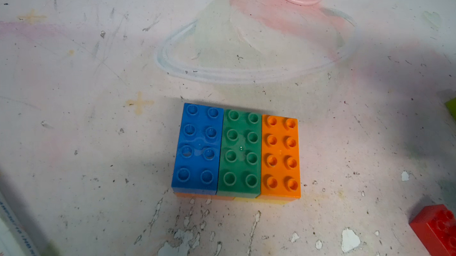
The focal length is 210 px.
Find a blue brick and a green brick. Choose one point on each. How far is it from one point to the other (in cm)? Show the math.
Blue brick: at (199, 143), depth ≈ 16.4 cm
Green brick: at (242, 126), depth ≈ 17.6 cm
Difference across the image ≈ 3.4 cm
Depth difference = 17.6 - 16.4 = 1.2 cm
Straight-line distance = √(difference across the image² + depth difference²) = √(3.4² + 1.2²) = 3.6 cm
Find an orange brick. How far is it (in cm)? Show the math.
Pixel: (280, 185)
Edges: (278, 200), (284, 117)
Size in pixels = √((284 - 278)² + (200 - 117)²) = 83 px
Real size ≈ 6.5 cm
Depth = focal length × real size / size in pixels = 210 × 6.5 / 83 = 16.4 cm
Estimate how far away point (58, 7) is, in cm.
22.6
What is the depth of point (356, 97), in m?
0.260
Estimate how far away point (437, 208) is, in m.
0.208
